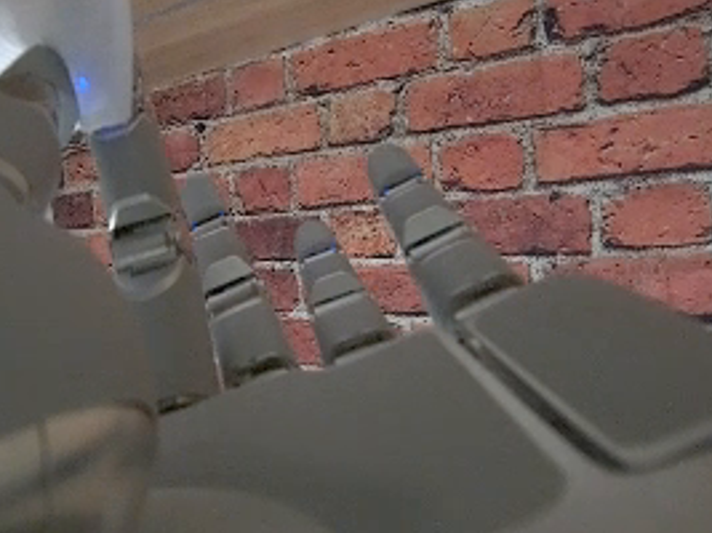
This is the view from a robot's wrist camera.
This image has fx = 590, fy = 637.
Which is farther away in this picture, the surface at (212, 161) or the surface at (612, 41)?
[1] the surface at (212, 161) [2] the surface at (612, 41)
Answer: 1
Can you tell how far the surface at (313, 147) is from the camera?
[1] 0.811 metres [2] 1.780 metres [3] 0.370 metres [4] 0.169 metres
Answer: 1
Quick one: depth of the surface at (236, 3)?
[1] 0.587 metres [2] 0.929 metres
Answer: 1
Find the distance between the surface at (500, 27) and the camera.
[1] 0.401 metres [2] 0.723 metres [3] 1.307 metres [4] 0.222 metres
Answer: 2
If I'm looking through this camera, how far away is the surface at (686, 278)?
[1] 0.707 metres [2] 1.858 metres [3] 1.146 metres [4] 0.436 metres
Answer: 1
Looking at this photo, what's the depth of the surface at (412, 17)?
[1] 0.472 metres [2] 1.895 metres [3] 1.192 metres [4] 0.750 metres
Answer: 4
